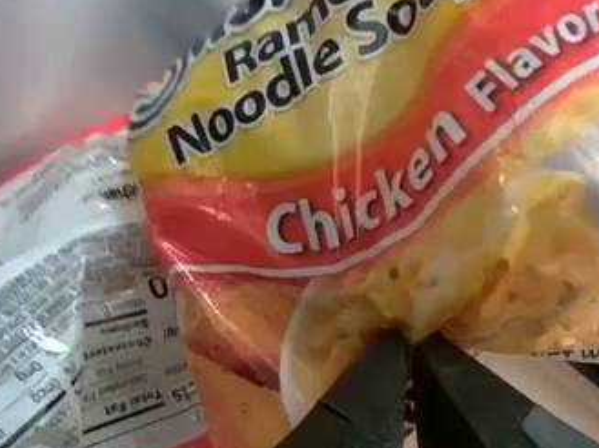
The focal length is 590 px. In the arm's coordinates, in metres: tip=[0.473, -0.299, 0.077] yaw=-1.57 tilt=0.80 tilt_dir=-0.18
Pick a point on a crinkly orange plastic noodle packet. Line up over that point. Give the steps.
Crinkly orange plastic noodle packet: pixel (436, 148)
Spot straight below the gripper: (422, 366)
Error right in the image ≈ -0.005 m (measured in the arm's xy plane; from this camera angle, the point appears right of the landing spot)
Error up in the image ≈ 0.027 m
Image right, in the arm's axes = (cos(yaw), sin(yaw)) = (cos(-1.57), sin(-1.57)) = (0.001, -1.000)
Image up, in the arm's axes = (-sin(yaw), cos(yaw)) = (1.000, 0.001)
Move = error right × image right + error up × image up = -0.005 × (0.001, -1.000) + 0.027 × (1.000, 0.001) = (0.027, 0.005) m
Goal = tip + move = (0.473, -0.299) + (0.027, 0.005) = (0.500, -0.294) m
Distance to move = √(0.027² + 0.005²) = 0.027 m
Lined up before moving (within 0.02 m)? 0.027 ≥ 0.02, so no
